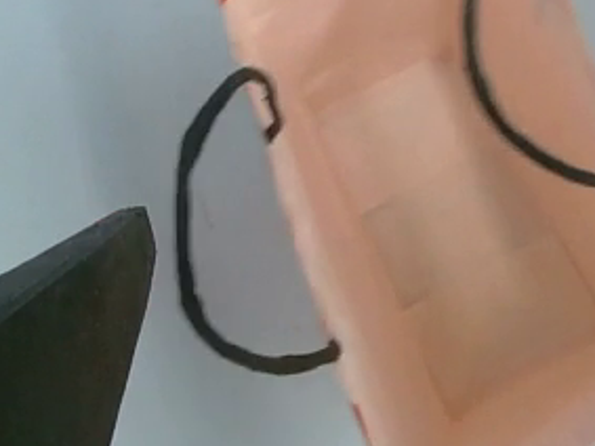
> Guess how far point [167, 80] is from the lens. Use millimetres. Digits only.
553
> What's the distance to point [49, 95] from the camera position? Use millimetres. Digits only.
562
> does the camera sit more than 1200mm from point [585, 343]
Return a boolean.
false
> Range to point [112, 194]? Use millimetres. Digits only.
548
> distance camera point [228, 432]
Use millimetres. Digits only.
520
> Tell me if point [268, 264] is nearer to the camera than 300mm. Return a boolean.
false
